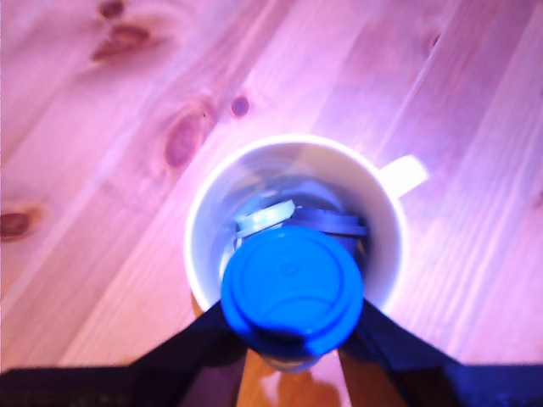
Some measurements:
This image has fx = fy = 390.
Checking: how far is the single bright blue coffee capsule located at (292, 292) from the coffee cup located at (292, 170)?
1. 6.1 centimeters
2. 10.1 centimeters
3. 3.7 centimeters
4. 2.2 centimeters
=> 2.
